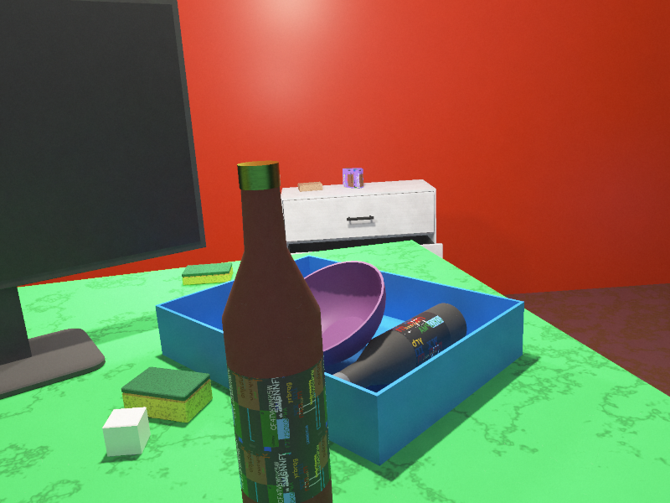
- larger camera distance the bottle seen at (406, 346) or the sponge seen at (207, 273): the sponge
- distance from camera to the spot at (182, 205): 88cm
- the spot at (341, 420) z-depth: 57cm
